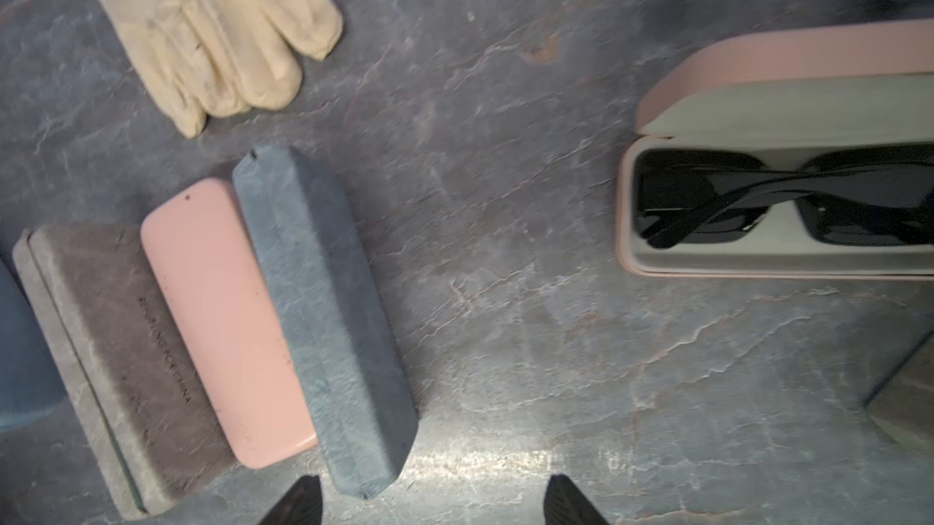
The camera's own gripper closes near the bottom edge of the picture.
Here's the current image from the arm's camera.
**Question:** What distance lies between the closed pink hard case near (227,322) and the tips of the gripper? [m]
**Answer:** 0.172 m.

